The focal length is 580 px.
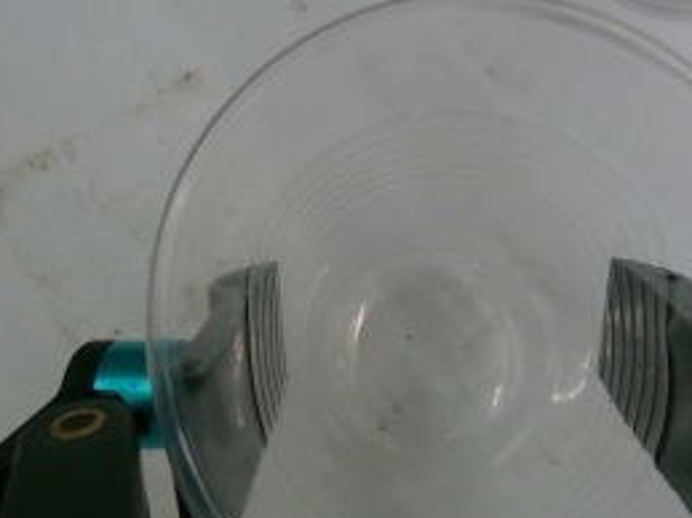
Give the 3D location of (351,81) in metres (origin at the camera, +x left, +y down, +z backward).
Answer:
(-0.002, -0.057, -0.190)

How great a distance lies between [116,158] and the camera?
0.607ft

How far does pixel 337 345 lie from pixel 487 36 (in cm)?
11.5

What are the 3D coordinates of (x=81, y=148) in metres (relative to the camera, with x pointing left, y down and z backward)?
(0.082, -0.034, -0.187)

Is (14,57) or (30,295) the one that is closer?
(30,295)

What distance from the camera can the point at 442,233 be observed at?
17.0 centimetres

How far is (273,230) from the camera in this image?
0.173 m

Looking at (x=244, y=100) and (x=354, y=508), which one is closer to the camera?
(x=354, y=508)

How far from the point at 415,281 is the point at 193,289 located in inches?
2.51

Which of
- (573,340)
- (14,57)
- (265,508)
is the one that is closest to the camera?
(265,508)

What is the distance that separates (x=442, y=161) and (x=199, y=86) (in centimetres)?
8.2

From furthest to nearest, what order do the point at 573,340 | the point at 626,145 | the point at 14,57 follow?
the point at 14,57 → the point at 626,145 → the point at 573,340

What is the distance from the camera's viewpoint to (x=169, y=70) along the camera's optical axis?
0.640ft

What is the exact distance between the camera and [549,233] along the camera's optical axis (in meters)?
0.168

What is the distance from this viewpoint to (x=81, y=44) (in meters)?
0.200

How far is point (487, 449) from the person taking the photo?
0.478 ft

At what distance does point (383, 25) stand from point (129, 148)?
9.2 cm

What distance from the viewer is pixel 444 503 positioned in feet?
0.456

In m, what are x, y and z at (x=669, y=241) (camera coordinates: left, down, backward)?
(-0.096, -0.005, -0.166)

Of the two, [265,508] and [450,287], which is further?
[450,287]

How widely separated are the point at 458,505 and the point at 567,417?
0.119ft

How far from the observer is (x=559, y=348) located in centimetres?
15.6

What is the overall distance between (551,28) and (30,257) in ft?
0.593
